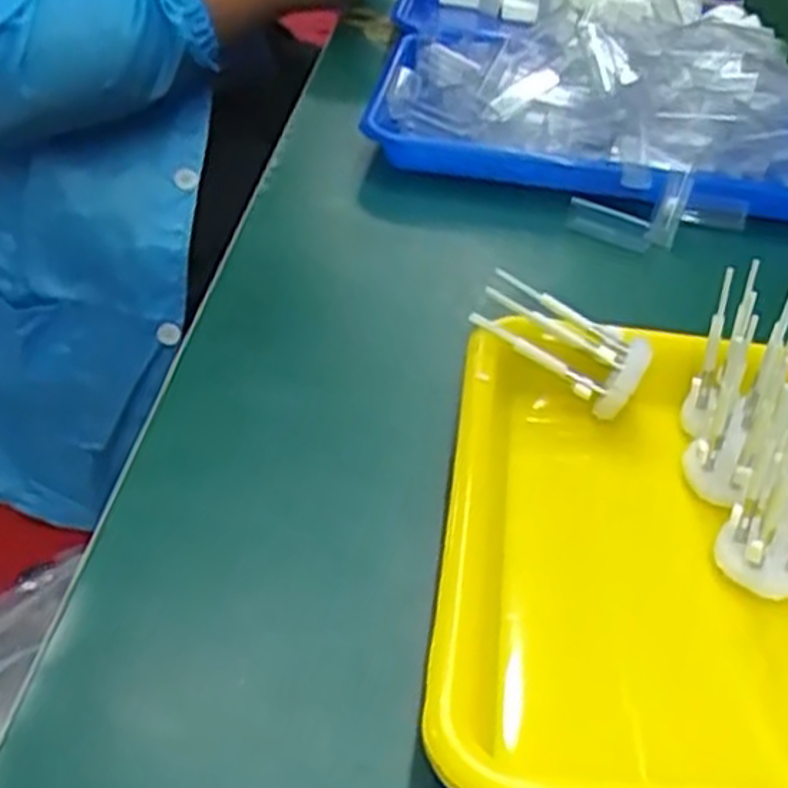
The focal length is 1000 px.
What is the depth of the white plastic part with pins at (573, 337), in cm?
42.4
